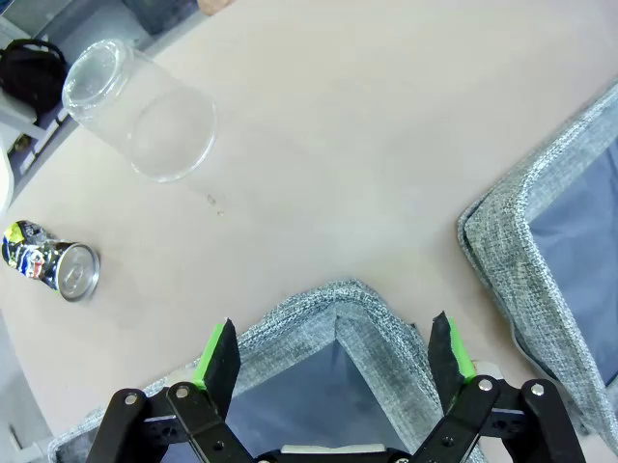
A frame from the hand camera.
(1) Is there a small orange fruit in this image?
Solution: No.
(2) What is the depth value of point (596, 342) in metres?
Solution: About 0.196 metres.
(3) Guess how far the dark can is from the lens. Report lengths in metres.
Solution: About 0.233 metres.
